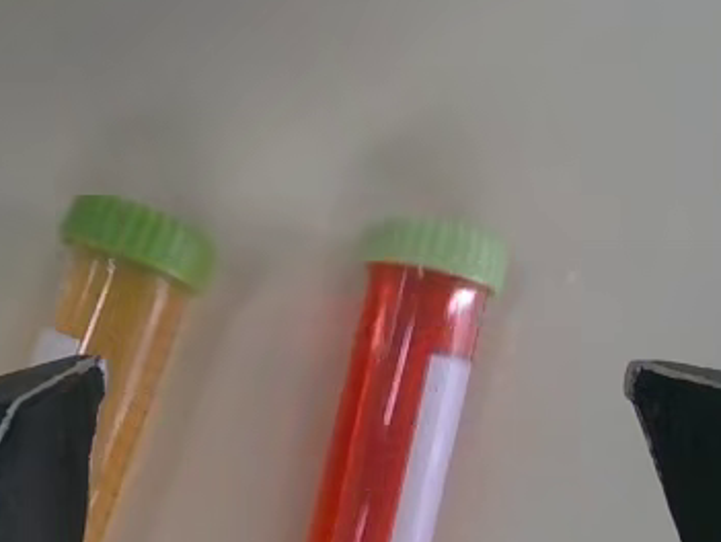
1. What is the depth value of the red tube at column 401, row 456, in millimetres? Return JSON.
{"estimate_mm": 186}
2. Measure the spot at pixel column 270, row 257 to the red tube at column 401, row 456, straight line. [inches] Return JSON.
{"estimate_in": 2.3}
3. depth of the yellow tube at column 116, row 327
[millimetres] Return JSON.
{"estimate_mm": 174}
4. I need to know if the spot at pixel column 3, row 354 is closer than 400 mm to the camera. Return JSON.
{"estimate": true}
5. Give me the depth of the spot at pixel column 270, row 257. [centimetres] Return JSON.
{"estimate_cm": 20.5}
